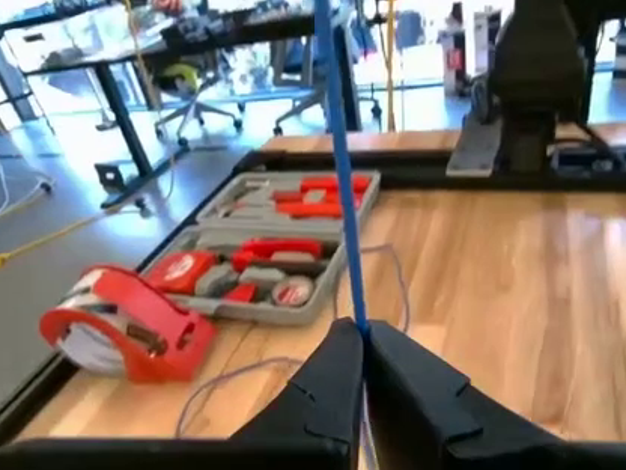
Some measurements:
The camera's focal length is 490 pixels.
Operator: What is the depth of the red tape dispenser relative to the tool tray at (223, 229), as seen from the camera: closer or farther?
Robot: Closer
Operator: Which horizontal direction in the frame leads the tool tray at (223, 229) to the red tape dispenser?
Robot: Left
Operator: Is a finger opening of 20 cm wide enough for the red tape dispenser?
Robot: Yes
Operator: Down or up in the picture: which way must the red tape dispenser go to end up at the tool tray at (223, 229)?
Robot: Up
